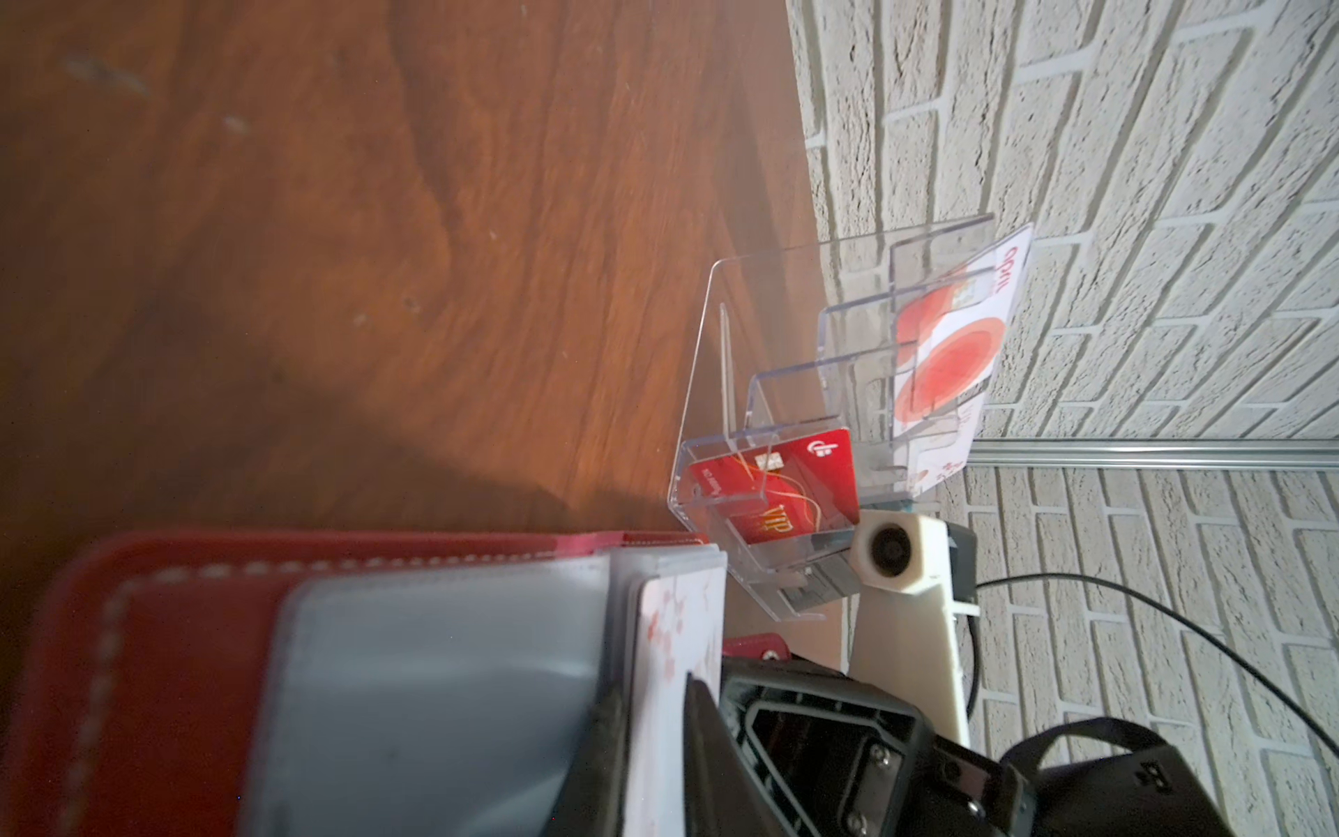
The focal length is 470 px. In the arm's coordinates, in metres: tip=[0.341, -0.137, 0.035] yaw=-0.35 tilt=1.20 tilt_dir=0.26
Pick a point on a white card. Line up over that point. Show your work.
White card: at (681, 616)
Going straight down, the gripper lands at: (652, 706)
Error right in the picture ≈ 0.010 m
Error up in the picture ≈ 0.014 m
Picture right, in the arm's axes = (cos(yaw), sin(yaw)) = (cos(-0.35), sin(-0.35)) = (0.939, -0.343)
Picture up, in the arm's axes = (-sin(yaw), cos(yaw)) = (0.343, 0.939)
Move = error right × picture right + error up × picture up = 0.010 × (0.939, -0.343) + 0.014 × (0.343, 0.939) = (0.014, 0.010) m
New position = tip + move = (0.341, -0.137) + (0.014, 0.010) = (0.355, -0.127) m
Length of the move = √(0.014² + 0.010²) = 0.017 m
Lined up before moving (within 0.02 m)? 0.017 < 0.02, so yes
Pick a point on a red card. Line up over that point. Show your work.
Red card: at (778, 499)
Going straight down, the gripper lands at: (652, 706)
Error right in the picture ≈ 0.095 m
Error up in the picture ≈ 0.036 m
Picture right, in the arm's axes = (cos(yaw), sin(yaw)) = (cos(-0.35), sin(-0.35)) = (0.939, -0.343)
Picture up, in the arm's axes = (-sin(yaw), cos(yaw)) = (0.343, 0.939)
Move = error right × picture right + error up × picture up = 0.095 × (0.939, -0.343) + 0.036 × (0.343, 0.939) = (0.102, 0.001) m
New position = tip + move = (0.341, -0.137) + (0.102, 0.001) = (0.443, -0.136) m
Length of the move = √(0.102² + 0.001²) = 0.102 m
Lined up before moving (within 0.02 m)? 0.102 ≥ 0.02, so no
